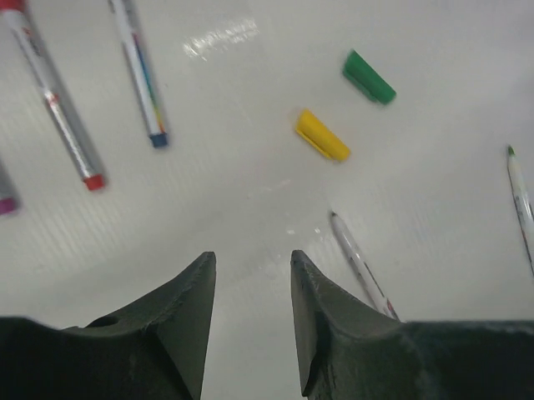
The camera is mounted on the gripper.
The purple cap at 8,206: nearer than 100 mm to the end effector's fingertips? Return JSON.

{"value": false}

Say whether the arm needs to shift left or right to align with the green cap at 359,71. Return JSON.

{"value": "right"}

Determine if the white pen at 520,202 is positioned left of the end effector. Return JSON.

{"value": false}

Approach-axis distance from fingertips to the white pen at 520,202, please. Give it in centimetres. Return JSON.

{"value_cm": 8.8}

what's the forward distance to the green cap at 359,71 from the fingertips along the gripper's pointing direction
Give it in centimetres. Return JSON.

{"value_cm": 12.2}

